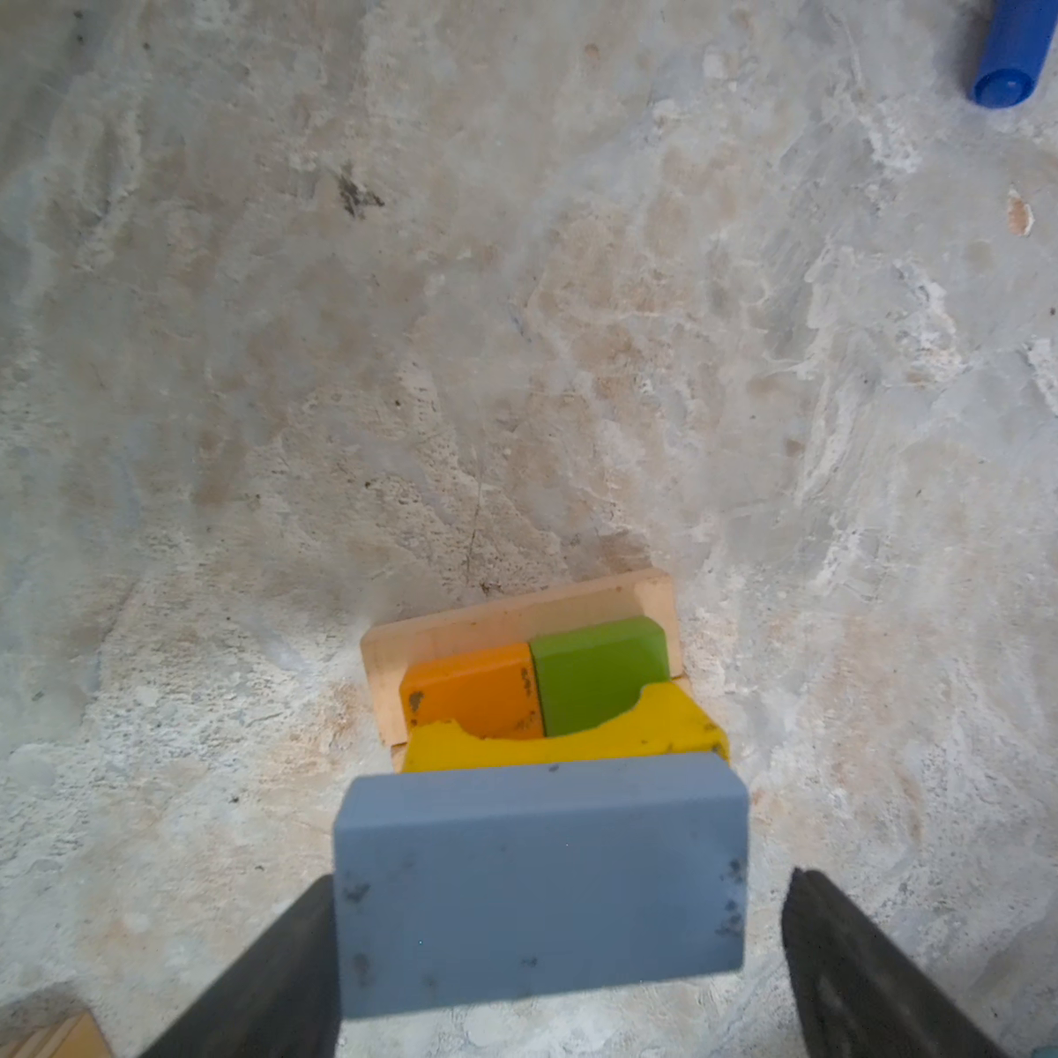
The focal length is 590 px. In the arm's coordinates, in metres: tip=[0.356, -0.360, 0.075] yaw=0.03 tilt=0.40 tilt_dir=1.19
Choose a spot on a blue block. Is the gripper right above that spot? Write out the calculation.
Blue block: at (542, 852)
Where the gripper would land: (566, 906)
Offset right in the picture ≈ -0.005 m
Offset up in the picture ≈ 0.013 m
Picture right, in the arm's axes = (cos(yaw), sin(yaw)) = (cos(0.03), sin(0.03)) = (1.000, 0.030)
Picture up, in the arm's axes = (-sin(yaw), cos(yaw)) = (-0.030, 1.000)
Move = offset right × picture right + offset up × picture up = -0.005 × (1.000, 0.030) + 0.013 × (-0.030, 1.000) = (-0.005, 0.013) m
Target = tip + move = (0.356, -0.360) + (-0.005, 0.013) = (0.351, -0.347) m
Length of the move = √((-0.005)² + 0.013²) = 0.014 m
Lined up (within 0.02 m)? 0.014 < 0.02, so yes
